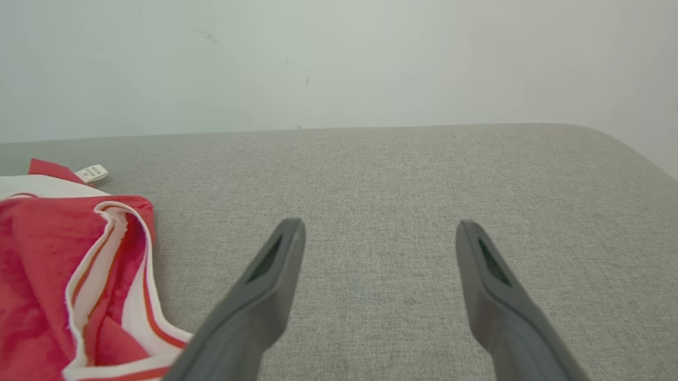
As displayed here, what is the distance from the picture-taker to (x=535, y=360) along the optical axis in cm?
6.5

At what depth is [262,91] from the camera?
0.73m

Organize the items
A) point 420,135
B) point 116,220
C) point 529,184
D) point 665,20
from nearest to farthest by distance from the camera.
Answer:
point 116,220 < point 529,184 < point 420,135 < point 665,20

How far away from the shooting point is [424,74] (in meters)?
0.68

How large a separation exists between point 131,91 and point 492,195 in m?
0.69

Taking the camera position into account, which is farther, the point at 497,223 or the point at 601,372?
the point at 497,223

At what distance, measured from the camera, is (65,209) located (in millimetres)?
256

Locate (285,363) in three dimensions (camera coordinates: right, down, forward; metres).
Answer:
(-0.027, 0.088, 0.205)

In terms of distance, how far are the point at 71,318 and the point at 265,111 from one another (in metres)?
0.59

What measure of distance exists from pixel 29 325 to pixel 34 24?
0.69 meters

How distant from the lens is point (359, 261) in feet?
0.84

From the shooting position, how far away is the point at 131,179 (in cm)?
37.7

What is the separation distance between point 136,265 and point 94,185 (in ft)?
0.55

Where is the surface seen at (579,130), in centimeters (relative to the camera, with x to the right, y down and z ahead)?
(29.8, -7.5, 45.1)

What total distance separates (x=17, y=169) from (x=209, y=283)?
1.042 feet

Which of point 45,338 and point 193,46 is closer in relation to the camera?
point 45,338

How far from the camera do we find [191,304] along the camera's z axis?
0.24 meters

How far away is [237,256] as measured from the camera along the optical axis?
0.877 feet

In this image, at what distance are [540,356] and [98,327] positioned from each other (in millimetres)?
220

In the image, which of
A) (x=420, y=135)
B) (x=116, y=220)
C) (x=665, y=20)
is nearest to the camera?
(x=116, y=220)

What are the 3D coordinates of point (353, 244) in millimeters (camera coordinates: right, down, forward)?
(10, 37, 270)

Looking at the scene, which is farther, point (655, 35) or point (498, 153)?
point (655, 35)

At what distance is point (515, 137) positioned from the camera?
42.6 centimetres
